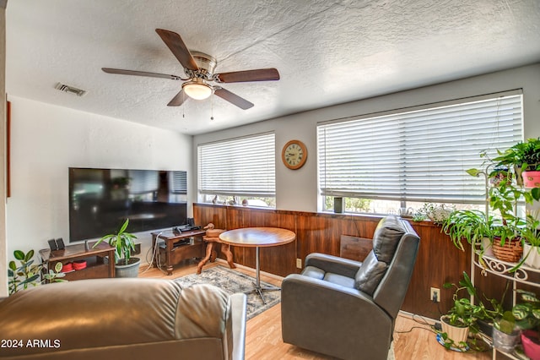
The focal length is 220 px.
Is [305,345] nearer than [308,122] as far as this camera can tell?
Yes

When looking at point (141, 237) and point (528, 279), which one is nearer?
point (528, 279)

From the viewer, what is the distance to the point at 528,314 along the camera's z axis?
153 cm

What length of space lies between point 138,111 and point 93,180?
1114 millimetres

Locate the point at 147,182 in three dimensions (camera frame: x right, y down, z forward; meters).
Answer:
(-1.97, 0.05, 3.55)

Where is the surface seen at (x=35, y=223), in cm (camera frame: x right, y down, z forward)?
(-291, 54, 275)

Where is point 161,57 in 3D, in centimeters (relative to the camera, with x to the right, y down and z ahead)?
(-87, -98, 177)

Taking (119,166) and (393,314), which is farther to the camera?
(119,166)

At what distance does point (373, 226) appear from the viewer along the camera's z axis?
8.21ft

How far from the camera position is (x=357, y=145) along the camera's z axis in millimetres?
2756

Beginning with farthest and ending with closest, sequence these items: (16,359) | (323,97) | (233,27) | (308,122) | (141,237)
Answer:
(141,237)
(308,122)
(323,97)
(233,27)
(16,359)

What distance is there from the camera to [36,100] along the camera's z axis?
2717mm

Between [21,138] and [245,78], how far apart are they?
2.98 m

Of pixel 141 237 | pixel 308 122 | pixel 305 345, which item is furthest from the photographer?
pixel 141 237

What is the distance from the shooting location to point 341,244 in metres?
2.68

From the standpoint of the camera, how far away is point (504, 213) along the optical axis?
5.24 ft

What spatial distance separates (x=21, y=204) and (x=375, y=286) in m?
3.91

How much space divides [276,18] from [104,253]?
10.7ft

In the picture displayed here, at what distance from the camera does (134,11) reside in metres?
1.31

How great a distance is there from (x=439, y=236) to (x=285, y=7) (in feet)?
7.73

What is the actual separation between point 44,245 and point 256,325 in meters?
2.87

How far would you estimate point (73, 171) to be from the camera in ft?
9.36

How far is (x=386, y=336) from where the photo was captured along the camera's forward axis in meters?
1.51
